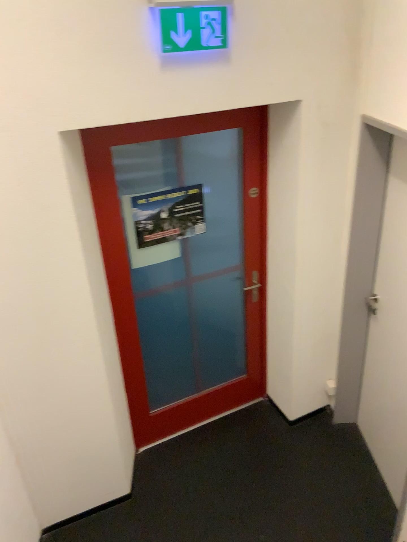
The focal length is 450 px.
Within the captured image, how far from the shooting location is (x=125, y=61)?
1.75m

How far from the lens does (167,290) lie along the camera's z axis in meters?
2.71

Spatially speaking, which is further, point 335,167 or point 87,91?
point 335,167

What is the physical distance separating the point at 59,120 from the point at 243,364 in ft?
6.94

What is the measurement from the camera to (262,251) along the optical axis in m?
2.80

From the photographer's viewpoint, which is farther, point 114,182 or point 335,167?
point 335,167

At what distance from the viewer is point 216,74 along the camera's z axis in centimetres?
194

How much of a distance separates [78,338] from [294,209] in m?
1.30

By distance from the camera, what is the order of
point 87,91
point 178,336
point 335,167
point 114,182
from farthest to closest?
point 178,336, point 335,167, point 114,182, point 87,91

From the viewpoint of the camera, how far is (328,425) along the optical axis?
3047 millimetres

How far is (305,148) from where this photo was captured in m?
2.30

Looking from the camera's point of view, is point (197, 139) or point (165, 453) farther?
point (165, 453)

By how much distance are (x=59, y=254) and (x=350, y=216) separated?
61.0 inches

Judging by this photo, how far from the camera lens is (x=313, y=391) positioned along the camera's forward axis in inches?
120

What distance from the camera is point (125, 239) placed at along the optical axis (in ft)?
7.93

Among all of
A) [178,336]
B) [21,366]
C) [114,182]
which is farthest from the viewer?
[178,336]

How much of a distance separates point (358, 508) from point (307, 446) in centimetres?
48

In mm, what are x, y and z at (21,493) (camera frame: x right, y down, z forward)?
(-912, 1149, 2264)

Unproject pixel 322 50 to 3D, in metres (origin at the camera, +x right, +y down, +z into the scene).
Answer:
(0.57, -1.02, 2.14)

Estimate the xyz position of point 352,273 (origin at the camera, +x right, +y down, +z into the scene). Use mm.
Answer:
(869, 47, 2619)

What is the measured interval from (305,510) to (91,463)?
122cm

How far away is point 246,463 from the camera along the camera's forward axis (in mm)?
2822

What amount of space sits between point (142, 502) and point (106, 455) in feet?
1.31
